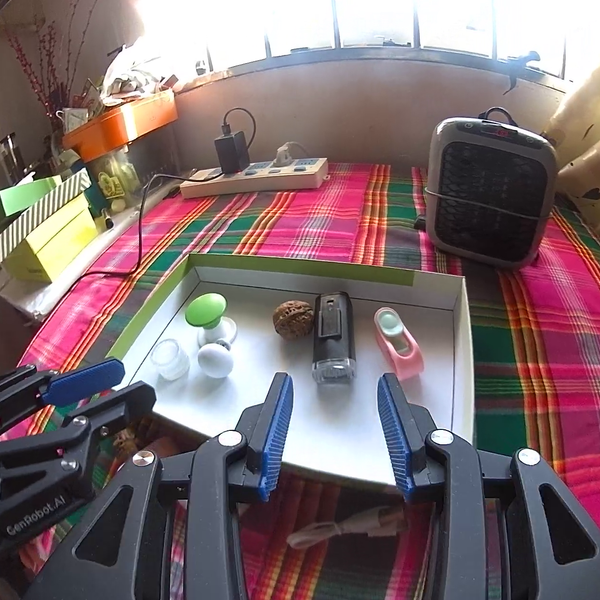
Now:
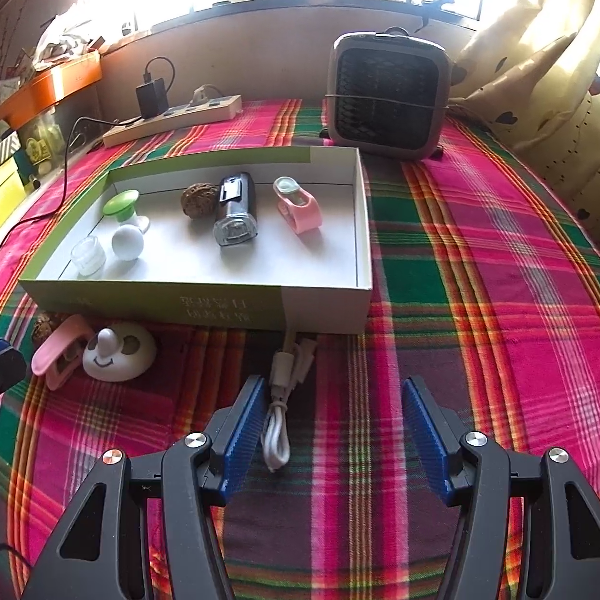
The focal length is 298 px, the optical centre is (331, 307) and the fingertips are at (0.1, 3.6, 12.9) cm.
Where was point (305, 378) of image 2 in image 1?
[388, 536]
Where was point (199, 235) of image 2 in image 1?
[293, 360]
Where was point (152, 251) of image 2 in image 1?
[241, 370]
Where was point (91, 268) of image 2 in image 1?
[174, 375]
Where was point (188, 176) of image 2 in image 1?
[279, 279]
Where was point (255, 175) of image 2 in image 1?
[352, 292]
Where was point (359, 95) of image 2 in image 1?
[463, 199]
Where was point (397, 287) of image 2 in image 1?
[485, 445]
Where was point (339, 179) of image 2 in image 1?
[440, 305]
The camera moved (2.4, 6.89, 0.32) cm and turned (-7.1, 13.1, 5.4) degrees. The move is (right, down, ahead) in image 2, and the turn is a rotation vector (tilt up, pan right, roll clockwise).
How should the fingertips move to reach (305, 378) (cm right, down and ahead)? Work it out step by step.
In image 1: (388, 536)
Lens distortion: too large to triangulate
Depth by eye ~ 13.6 cm
Right of the camera = (x - centre x) * depth / focal length = (305 - 331) * 13.6 / 298 = -1.2 cm
Down from the camera = (y - centre y) * depth / focal length = (378 - 307) * 13.6 / 298 = 3.2 cm
Offset = (right, down, depth) - fingertips = (-1.2, 3.2, 13.6) - (0.1, 3.6, 12.9) = (-1.3, -0.4, 0.7) cm
Between the fingers? maybe
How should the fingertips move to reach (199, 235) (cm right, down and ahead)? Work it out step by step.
In image 1: (293, 360)
Lens distortion: too large to triangulate
Depth by eye ~ 19.1 cm
Right of the camera ~ -9.3 cm
Down from the camera ~ -5.1 cm
Offset = (right, down, depth) - fingertips = (-9.3, -5.1, 19.1) - (0.1, 3.6, 12.9) = (-9.4, -8.7, 6.2) cm
Between the fingers? no
